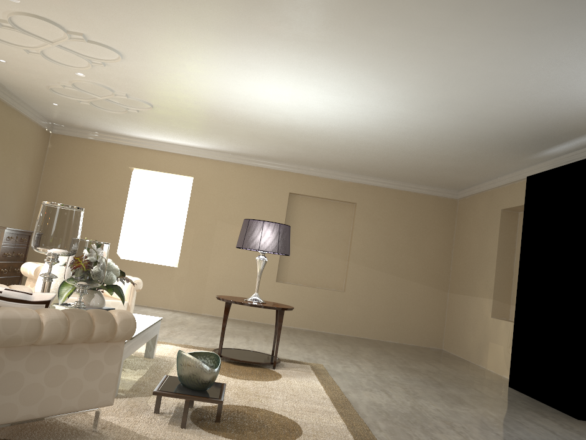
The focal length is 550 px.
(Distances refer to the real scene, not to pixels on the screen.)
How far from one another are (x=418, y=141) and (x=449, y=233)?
2.91m

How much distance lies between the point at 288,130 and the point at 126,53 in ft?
7.36

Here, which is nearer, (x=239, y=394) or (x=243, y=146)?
(x=239, y=394)

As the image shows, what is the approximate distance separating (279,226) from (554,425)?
2515mm

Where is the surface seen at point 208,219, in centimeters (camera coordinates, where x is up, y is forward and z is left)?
(2, 811, 125)

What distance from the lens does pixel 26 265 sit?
472 centimetres

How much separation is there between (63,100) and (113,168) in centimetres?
179

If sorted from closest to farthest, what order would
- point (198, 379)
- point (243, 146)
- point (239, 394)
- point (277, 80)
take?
1. point (198, 379)
2. point (239, 394)
3. point (277, 80)
4. point (243, 146)

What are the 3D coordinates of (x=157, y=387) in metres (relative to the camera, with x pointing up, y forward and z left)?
(-0.82, 2.74, 0.66)

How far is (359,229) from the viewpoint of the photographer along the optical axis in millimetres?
8275

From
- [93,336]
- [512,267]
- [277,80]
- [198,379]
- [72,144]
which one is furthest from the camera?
[72,144]

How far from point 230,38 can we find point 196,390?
2393mm

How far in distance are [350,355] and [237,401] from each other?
299 cm

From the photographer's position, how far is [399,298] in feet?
27.1

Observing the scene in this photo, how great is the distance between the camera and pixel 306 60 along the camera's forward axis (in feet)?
13.3

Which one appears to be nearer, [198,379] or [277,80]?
[198,379]

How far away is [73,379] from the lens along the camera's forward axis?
215 cm

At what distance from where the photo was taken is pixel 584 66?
3.49 m

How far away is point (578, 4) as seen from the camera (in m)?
2.78

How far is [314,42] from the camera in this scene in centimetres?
372

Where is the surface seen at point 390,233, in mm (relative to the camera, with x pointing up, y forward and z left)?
(-197, 8315, -1465)

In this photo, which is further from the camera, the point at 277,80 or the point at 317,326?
the point at 317,326

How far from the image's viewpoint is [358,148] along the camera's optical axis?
662 centimetres
